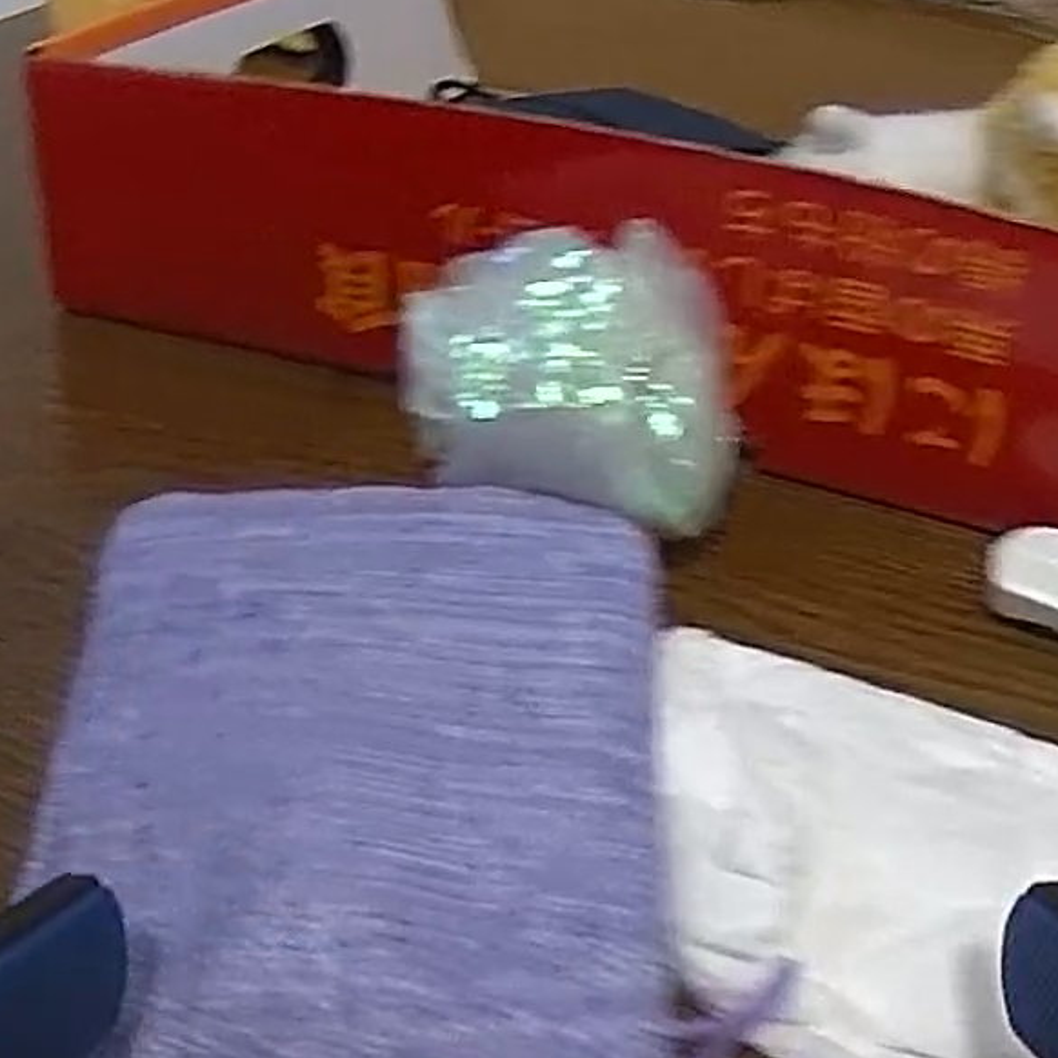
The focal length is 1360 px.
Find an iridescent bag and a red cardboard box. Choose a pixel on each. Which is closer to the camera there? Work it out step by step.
Iridescent bag: at (566, 379), depth ≈ 23.0 cm
Red cardboard box: at (748, 333), depth ≈ 27.0 cm
Depths: 23.0 < 27.0
Closer to the camera: iridescent bag
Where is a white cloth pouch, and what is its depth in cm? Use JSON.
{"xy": [964, 860], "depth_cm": 18.6}
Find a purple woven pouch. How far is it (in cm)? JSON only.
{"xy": [368, 820], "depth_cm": 17.5}
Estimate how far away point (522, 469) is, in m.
0.234
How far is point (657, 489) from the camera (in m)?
0.237
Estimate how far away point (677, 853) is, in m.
0.178
